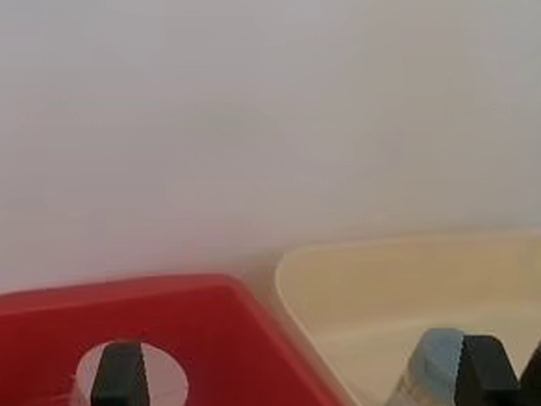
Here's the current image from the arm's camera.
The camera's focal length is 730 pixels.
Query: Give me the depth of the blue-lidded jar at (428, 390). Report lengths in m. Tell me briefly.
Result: The blue-lidded jar at (428, 390) has a depth from the camera of 0.407m.
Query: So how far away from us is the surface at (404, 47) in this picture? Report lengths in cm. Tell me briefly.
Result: The surface at (404, 47) sits 45.4cm from the camera.
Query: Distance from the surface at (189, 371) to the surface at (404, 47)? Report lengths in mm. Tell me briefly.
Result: distance from the surface at (404, 47) to the surface at (189, 371) is roughly 235mm
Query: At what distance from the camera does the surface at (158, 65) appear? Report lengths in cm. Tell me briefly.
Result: The surface at (158, 65) sits 34.6cm from the camera.
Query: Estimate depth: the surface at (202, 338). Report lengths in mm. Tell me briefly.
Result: The camera sees the surface at (202, 338) at a depth of 433mm.
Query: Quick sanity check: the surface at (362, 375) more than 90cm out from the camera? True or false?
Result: False
